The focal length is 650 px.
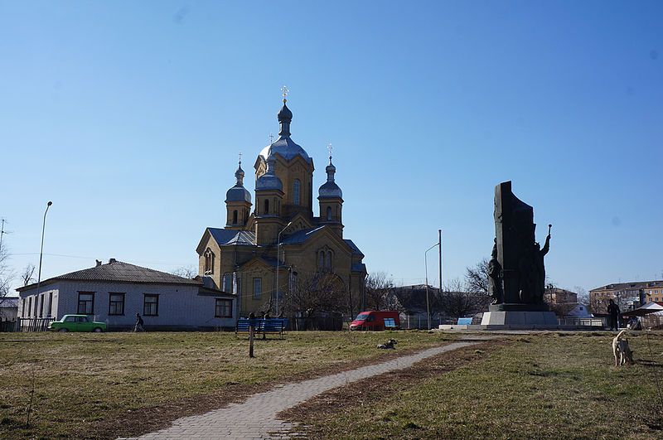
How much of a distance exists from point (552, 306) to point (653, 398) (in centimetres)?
7343

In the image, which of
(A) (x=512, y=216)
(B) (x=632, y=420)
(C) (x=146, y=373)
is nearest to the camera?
(B) (x=632, y=420)

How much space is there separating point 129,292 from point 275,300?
17069 mm

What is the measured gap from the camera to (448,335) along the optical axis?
26.6 meters

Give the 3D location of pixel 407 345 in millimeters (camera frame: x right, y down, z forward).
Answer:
(2369, 3935, 20375)

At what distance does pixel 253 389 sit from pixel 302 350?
28.3 feet

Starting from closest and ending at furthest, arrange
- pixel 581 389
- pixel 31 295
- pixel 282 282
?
1. pixel 581 389
2. pixel 31 295
3. pixel 282 282

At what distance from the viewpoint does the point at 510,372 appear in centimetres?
1186

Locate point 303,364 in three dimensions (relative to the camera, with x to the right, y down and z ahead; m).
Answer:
(-0.64, 3.35, 15.13)

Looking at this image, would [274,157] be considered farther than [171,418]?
Yes

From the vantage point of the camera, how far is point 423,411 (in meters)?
8.22

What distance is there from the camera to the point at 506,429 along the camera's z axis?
721 cm

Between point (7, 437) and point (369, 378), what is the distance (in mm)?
6490

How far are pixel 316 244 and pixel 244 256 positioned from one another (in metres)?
7.29

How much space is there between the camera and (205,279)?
6575 centimetres

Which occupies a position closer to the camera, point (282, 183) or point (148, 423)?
point (148, 423)

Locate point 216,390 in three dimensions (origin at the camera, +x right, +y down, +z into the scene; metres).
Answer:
(-1.89, 2.82, 10.76)

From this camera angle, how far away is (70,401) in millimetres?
9461

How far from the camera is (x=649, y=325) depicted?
36188mm

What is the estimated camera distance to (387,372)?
42.4 ft

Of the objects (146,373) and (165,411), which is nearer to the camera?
(165,411)

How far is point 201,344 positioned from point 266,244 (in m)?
40.5

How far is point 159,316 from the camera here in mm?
44438
